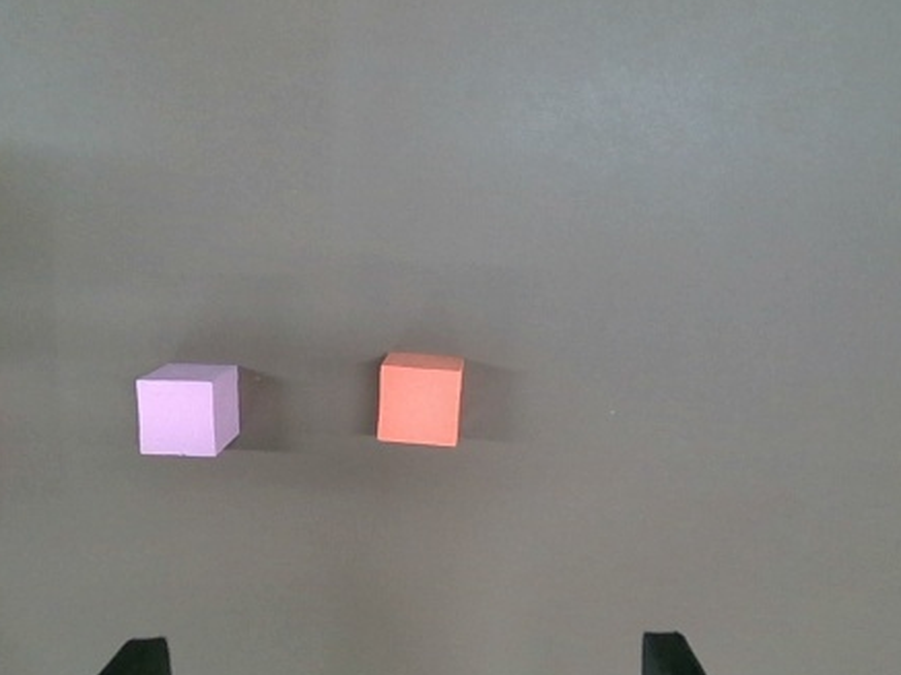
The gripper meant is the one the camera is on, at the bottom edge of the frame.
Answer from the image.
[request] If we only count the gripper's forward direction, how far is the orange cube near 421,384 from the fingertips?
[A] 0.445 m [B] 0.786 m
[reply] [A]
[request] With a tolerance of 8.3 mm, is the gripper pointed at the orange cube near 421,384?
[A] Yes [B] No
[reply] [B]
